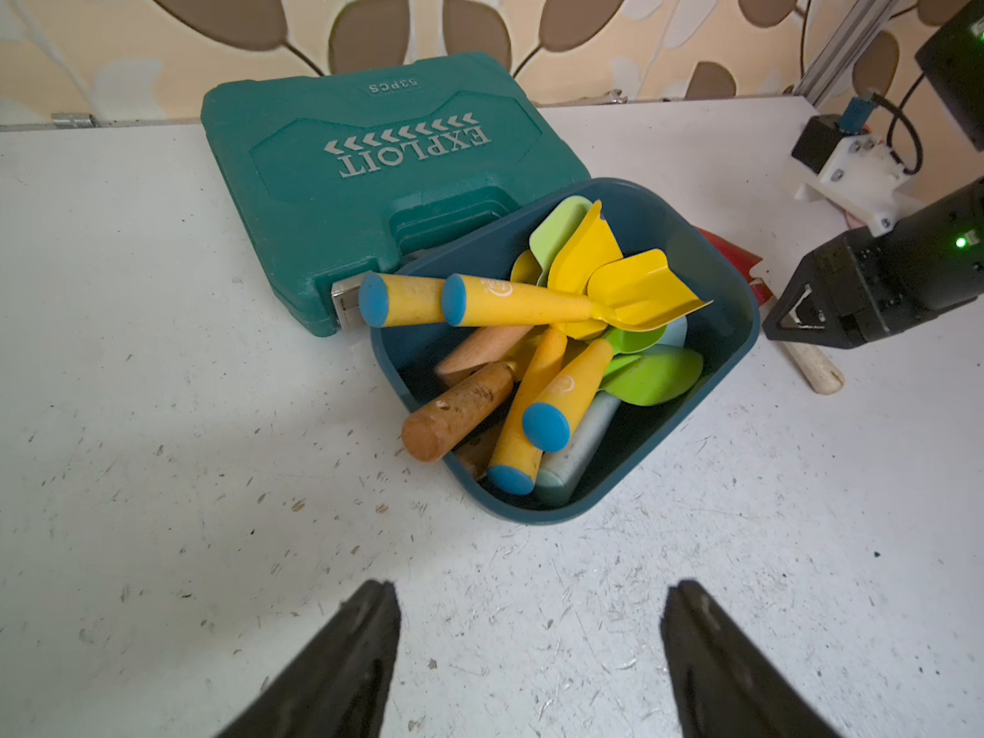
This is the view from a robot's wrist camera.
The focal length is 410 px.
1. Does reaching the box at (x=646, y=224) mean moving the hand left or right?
Right
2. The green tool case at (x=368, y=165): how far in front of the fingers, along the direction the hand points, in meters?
0.254 meters
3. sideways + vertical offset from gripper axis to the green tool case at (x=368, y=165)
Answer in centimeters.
11.5 centimeters left, then 7.6 centimeters up
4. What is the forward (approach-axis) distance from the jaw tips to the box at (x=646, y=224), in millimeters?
287 millimeters
